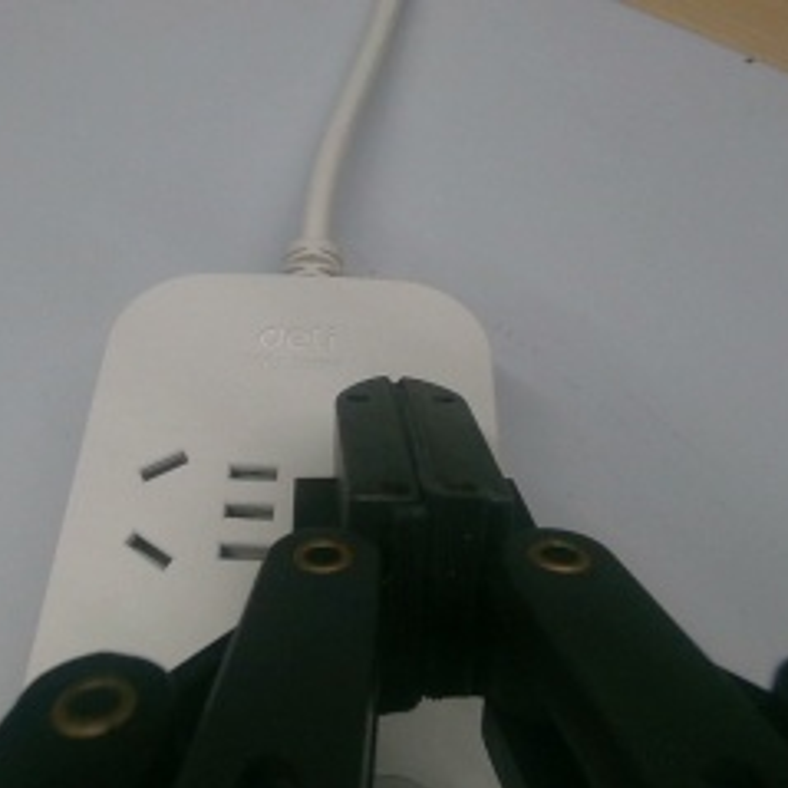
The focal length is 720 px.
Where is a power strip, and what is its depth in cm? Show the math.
Pixel: (235, 354)
Edges: (56, 551), (433, 291)
Apparent size = sqrt((433 - 56)**2 + (551 - 291)**2) = 458 px
True size ~ 7.7 cm
Distance from the camera = focal length * true size / apparent size = 720 * 7.7 / 458 = 12.1 cm
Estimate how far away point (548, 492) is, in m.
0.14
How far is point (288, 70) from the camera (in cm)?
21.0
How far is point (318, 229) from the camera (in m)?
0.16
